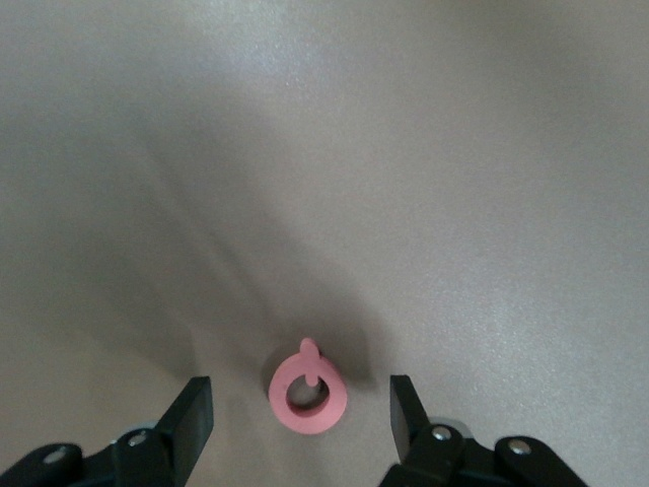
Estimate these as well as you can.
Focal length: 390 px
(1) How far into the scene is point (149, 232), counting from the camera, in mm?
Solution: 174 mm
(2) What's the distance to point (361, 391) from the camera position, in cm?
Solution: 17.2 cm
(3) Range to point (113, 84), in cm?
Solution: 17.4 cm
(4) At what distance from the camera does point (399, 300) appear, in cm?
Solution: 17.1 cm
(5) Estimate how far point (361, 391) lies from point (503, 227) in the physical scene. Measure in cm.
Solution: 9.5 cm
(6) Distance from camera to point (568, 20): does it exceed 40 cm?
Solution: no
